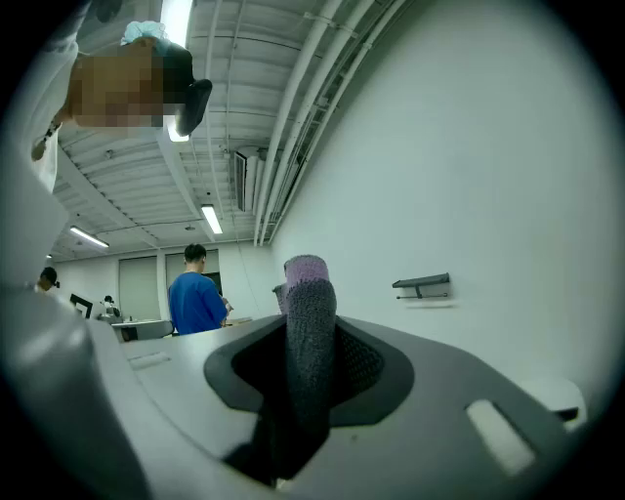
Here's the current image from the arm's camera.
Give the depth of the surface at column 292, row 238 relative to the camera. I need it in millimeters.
2514
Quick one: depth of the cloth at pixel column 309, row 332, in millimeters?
78
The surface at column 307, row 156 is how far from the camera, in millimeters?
1561
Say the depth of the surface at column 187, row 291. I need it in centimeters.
79.4
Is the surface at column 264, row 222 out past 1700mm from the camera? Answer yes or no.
Yes.
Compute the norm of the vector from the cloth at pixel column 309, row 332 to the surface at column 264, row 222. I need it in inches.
126.9
